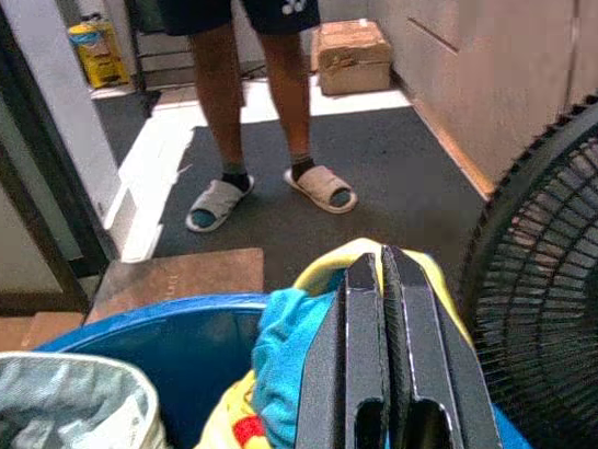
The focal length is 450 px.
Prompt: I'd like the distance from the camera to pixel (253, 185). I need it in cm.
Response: 139.5 centimetres.

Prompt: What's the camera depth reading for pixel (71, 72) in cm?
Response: 107.0 centimetres.

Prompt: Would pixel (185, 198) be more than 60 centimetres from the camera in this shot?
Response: Yes.

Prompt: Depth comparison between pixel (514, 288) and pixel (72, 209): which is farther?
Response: Pixel (72, 209).

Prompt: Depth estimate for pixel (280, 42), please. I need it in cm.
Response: 107.7 centimetres.

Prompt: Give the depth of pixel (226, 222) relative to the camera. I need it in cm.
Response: 126.6 centimetres.

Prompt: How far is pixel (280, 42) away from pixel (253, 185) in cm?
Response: 46.4 centimetres.

